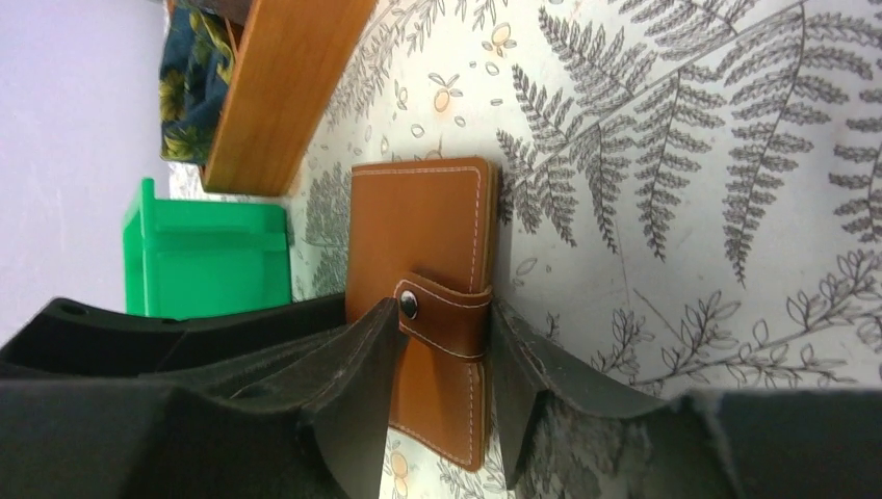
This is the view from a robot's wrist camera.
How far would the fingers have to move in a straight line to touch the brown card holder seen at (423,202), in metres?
0.038 metres
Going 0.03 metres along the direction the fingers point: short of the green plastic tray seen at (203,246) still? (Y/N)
Y
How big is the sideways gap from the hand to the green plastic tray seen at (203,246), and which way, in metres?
left 0.136 metres
